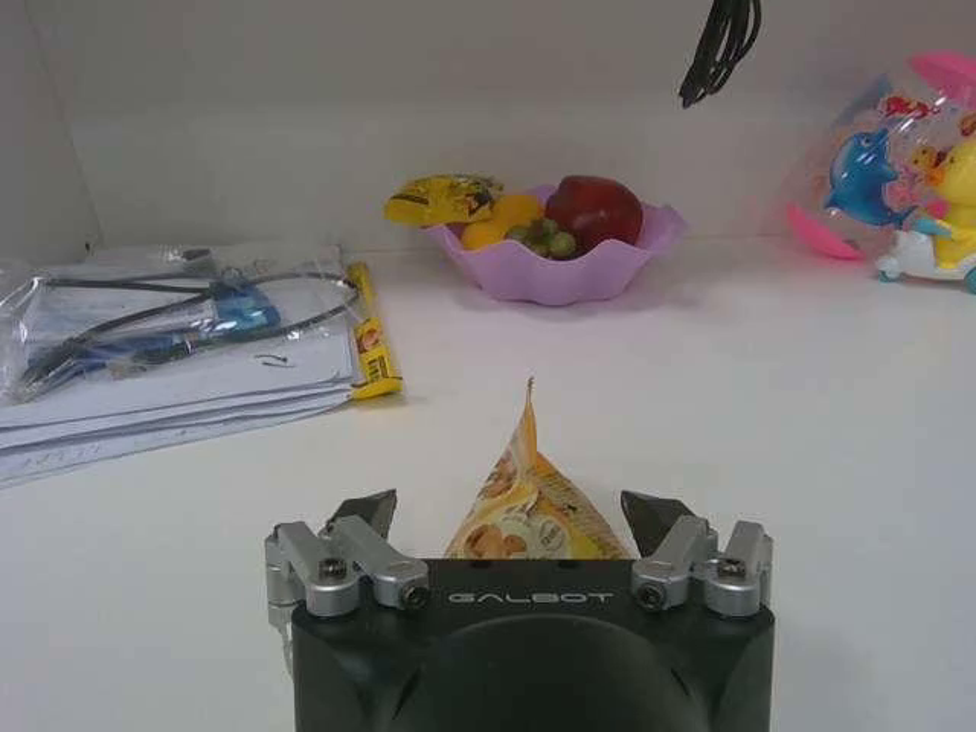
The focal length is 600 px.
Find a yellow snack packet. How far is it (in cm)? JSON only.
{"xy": [532, 511], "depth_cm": 20.2}
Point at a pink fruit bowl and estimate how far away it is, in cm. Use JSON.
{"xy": [552, 250], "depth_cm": 45.2}
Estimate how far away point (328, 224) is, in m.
0.603
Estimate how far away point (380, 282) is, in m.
0.532
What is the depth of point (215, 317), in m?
0.396
